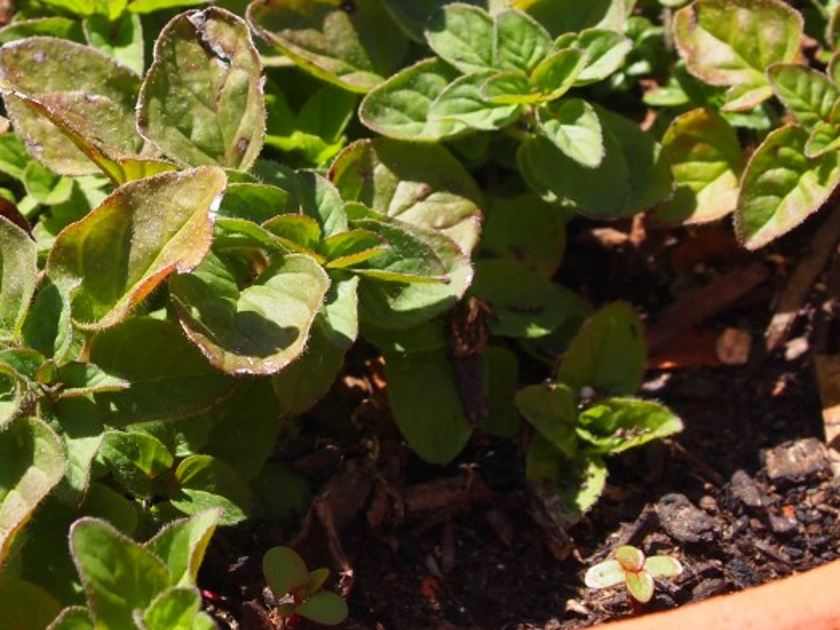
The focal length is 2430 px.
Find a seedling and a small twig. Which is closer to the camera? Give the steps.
Seedling: pixel (632, 571), depth ~ 27.3 cm
Small twig: pixel (807, 276), depth ~ 31.0 cm
Comparison: 27.3 < 31.0
Closer: seedling
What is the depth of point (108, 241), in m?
0.26
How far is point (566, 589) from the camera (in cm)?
28.1
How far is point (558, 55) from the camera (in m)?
0.28
